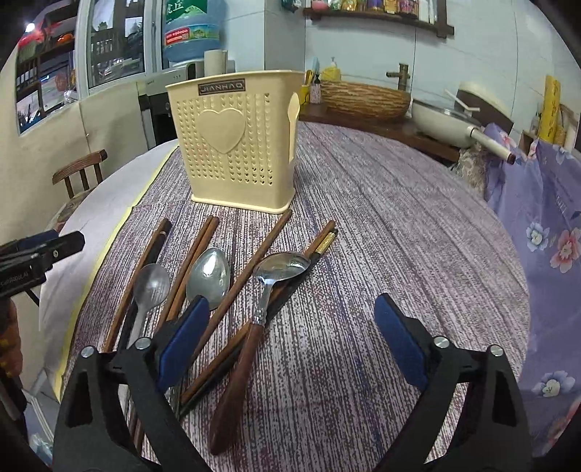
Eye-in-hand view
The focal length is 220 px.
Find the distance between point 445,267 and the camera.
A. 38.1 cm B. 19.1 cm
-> B
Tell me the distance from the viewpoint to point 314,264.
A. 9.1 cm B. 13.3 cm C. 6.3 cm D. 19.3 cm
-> D
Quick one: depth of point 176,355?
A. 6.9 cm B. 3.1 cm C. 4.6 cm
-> A
